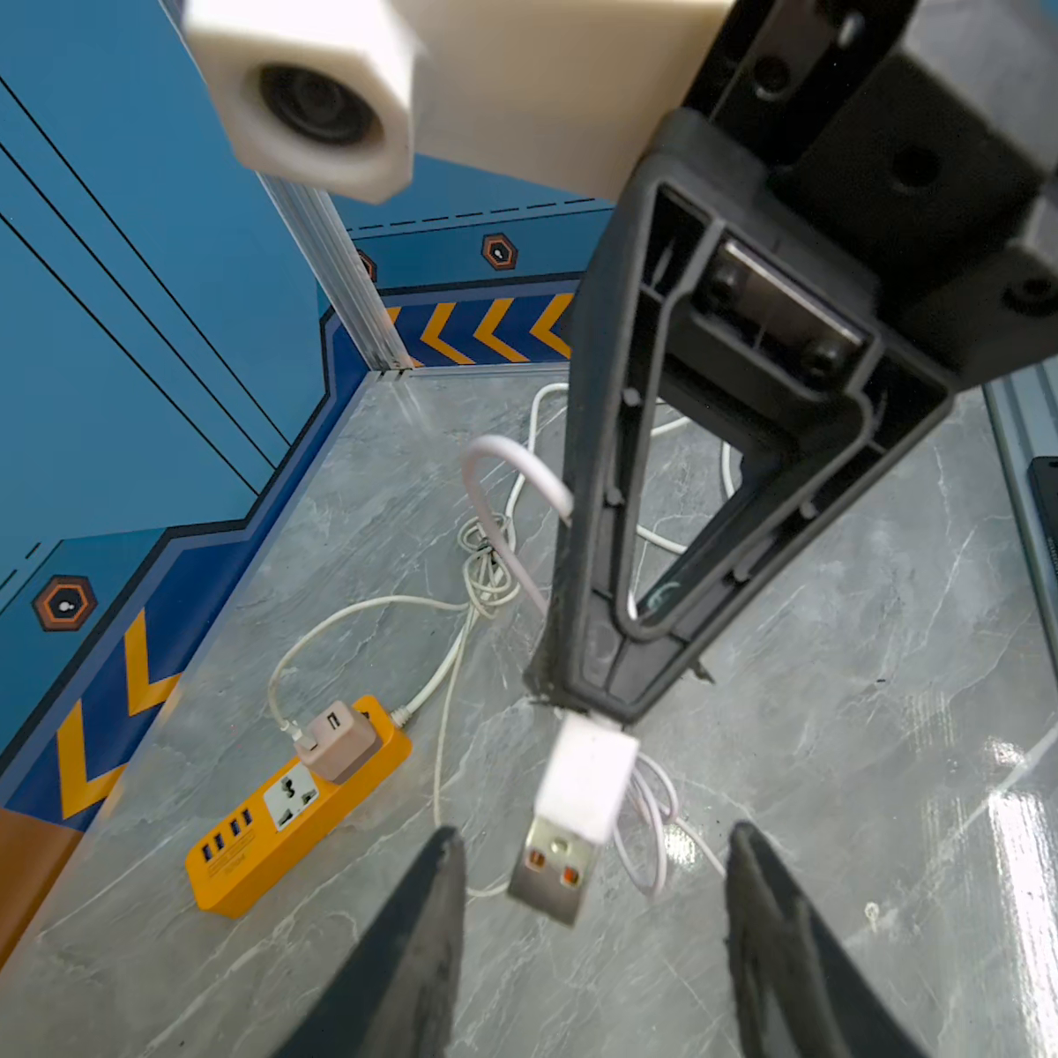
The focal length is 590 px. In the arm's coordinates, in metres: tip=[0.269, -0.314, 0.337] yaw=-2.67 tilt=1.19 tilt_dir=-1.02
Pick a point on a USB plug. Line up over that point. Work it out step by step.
USB plug: at (583, 778)
Where the gripper would land: (600, 854)
Offset right in the picture ≈ -0.002 m
Offset up in the picture ≈ 0.009 m
Picture right, in the arm's axes = (cos(yaw), sin(yaw)) = (cos(-2.67), sin(-2.67)) = (-0.891, -0.454)
Picture up, in the arm's axes = (-sin(yaw), cos(yaw)) = (0.454, -0.891)
Move = offset right × picture right + offset up × picture up = -0.002 × (-0.891, -0.454) + 0.009 × (0.454, -0.891) = (0.006, -0.007) m
Target = tip + move = (0.269, -0.314) + (0.006, -0.007) = (0.275, -0.321) m
Distance to move = √(0.006² + (-0.007)²) = 0.009 m
Already lined up (within 0.02 m)? 0.009 < 0.02, so yes
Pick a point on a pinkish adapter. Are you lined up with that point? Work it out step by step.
Pinkish adapter: at (333, 737)
Where the gripper would land: (600, 854)
Offset right in the picture ≈ -0.238 m
Offset up in the picture ≈ 0.135 m
Picture right, in the arm's axes = (cos(yaw), sin(yaw)) = (cos(-2.67), sin(-2.67)) = (-0.891, -0.454)
Picture up, in the arm's axes = (-sin(yaw), cos(yaw)) = (0.454, -0.891)
Move = offset right × picture right + offset up × picture up = -0.238 × (-0.891, -0.454) + 0.135 × (0.454, -0.891) = (0.273, -0.012) m
Target = tip + move = (0.269, -0.314) + (0.273, -0.012) = (0.542, -0.326) m
Distance to move = √(0.273² + (-0.012)²) = 0.273 m
Lined up (within 0.02 m)? 0.273 ≥ 0.02, so no
